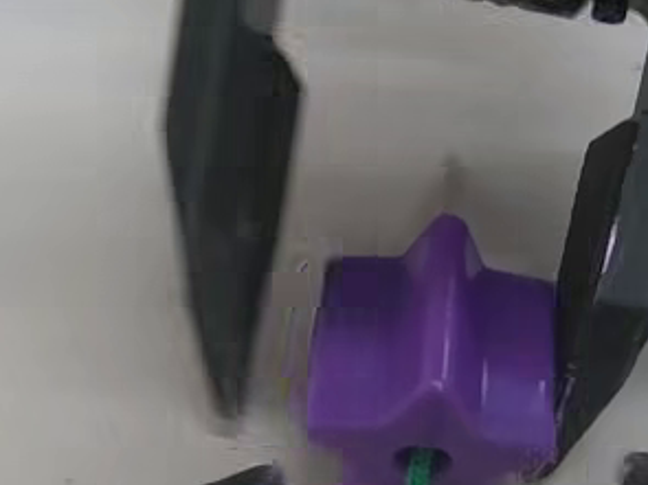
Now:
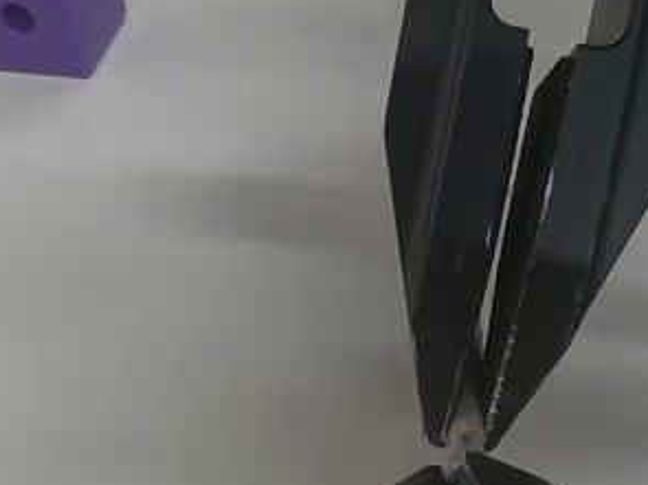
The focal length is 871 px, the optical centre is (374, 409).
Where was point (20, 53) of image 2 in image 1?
out of view
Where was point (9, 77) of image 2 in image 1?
out of view
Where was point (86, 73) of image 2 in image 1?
out of view
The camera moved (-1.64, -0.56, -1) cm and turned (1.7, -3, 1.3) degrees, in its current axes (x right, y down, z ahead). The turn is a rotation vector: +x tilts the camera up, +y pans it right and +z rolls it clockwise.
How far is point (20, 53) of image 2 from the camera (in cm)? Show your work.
In image 1: out of view, so can't triangulate
Depth ≈ 20.2 cm
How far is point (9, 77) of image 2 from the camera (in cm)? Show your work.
In image 1: out of view, so can't triangulate
Depth ≈ 20.7 cm
